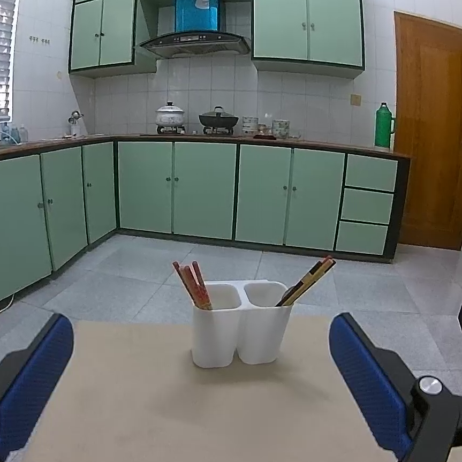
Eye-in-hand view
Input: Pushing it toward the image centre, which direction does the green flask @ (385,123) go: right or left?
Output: Left
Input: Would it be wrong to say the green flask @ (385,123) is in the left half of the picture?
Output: Yes
